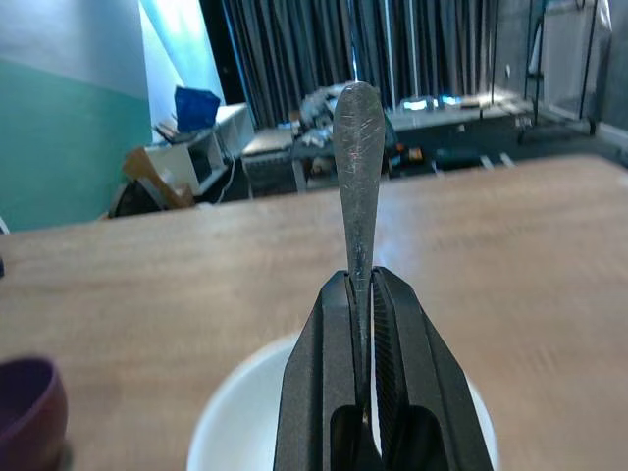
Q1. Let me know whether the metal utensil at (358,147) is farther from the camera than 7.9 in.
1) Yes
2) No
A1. 2) No

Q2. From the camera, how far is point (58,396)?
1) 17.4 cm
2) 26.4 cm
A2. 2) 26.4 cm

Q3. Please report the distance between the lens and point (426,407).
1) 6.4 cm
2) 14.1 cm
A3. 1) 6.4 cm

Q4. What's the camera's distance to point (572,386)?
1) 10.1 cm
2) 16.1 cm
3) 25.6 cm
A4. 3) 25.6 cm

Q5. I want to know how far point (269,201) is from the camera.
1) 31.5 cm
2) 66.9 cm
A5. 2) 66.9 cm

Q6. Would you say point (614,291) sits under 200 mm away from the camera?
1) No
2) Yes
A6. 1) No

